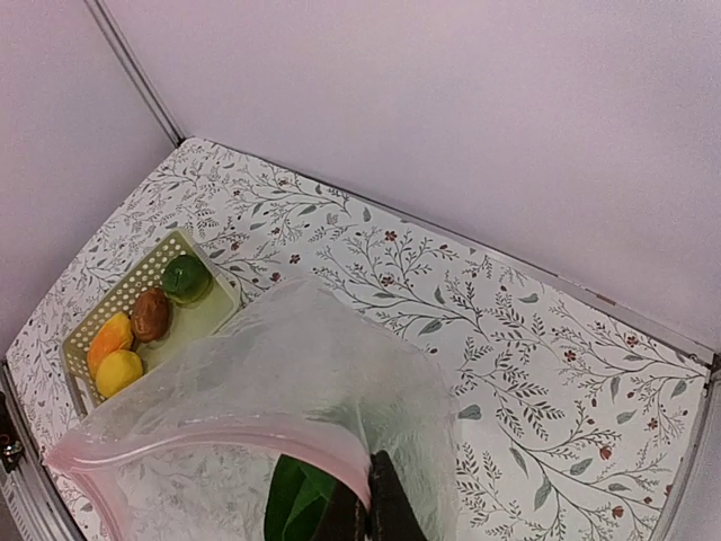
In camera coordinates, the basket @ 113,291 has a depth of 20.2 in.
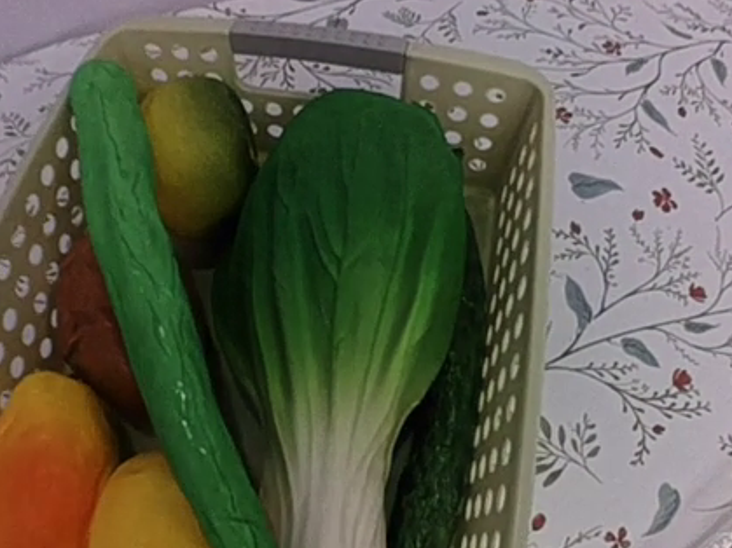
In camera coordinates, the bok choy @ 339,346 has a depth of 7.9 in.
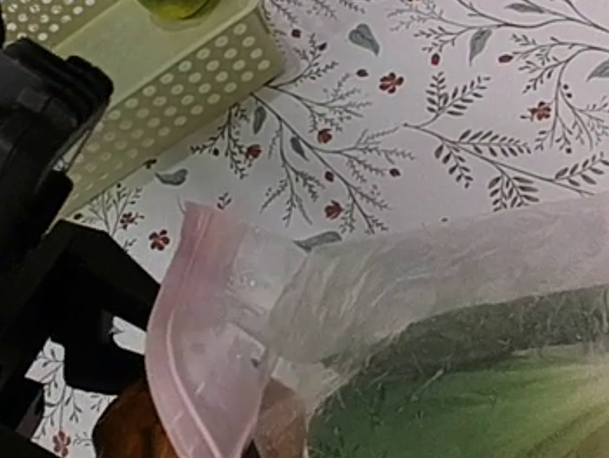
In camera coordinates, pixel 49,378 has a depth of 16.2 in.
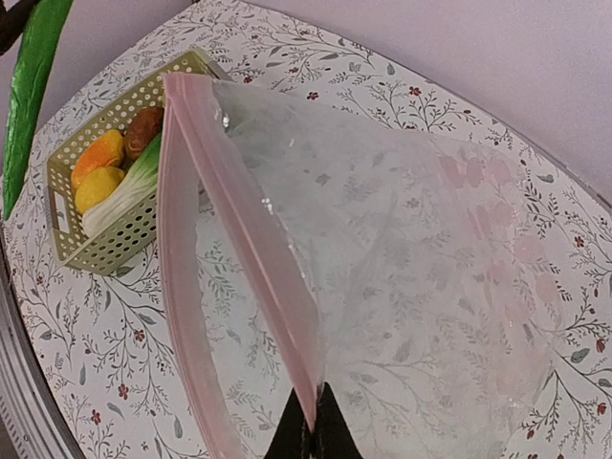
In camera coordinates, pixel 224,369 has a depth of 12.2 in.
